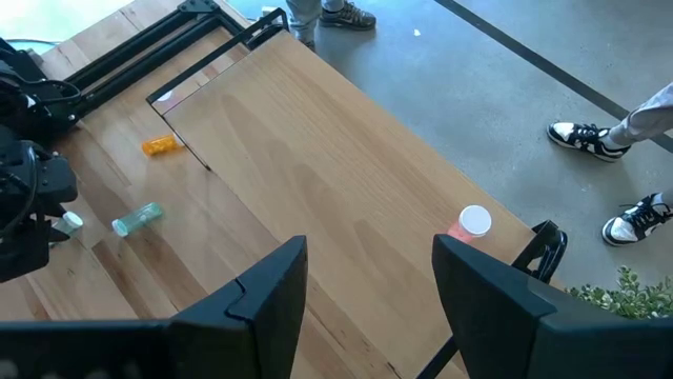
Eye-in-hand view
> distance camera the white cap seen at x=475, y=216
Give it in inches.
11.5 in, roughly.
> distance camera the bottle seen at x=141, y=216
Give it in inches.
19.8 in, roughly.
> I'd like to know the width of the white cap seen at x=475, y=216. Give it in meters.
0.026 m
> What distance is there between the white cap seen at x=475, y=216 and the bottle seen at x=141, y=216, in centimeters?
My estimate is 46.6 cm.
